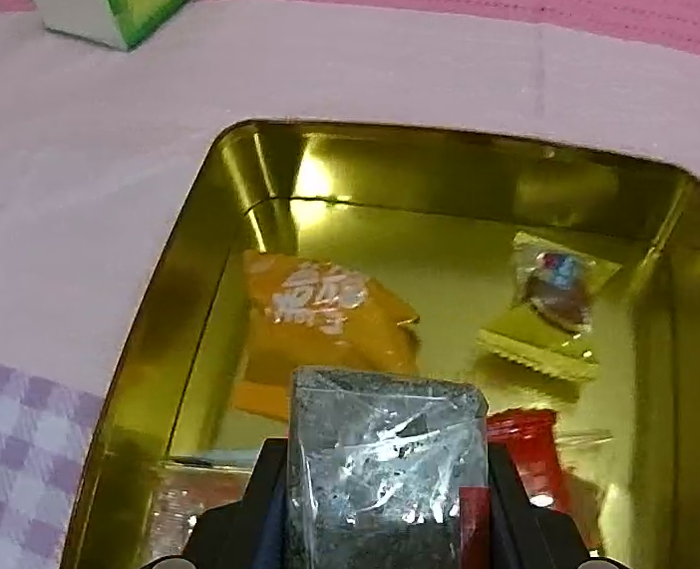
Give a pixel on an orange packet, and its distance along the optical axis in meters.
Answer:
[326, 320], 0.188 meters

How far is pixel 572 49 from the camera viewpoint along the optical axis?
0.292 metres

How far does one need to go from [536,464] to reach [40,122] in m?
0.307

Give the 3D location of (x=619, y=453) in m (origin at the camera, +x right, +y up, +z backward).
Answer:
(0.091, -0.057, -0.189)

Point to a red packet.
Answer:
(525,460)

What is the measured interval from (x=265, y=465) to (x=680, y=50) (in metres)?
0.315

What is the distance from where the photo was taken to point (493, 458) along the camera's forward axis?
103 millimetres

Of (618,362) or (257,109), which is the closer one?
(618,362)

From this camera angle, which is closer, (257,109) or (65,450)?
(65,450)

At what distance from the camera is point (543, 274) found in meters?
0.200

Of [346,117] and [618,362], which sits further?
[346,117]

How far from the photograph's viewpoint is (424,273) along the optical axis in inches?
9.11

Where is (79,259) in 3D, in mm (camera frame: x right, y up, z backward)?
(-120, 12, -254)

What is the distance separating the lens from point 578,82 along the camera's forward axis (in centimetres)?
27.9

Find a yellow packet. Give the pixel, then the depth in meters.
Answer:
(545, 310), 0.195 meters

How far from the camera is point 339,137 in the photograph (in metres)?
0.214

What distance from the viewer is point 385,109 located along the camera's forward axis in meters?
0.281

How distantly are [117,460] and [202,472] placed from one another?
2.6 cm

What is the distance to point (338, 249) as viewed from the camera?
0.789ft

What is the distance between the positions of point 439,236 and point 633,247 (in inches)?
3.09
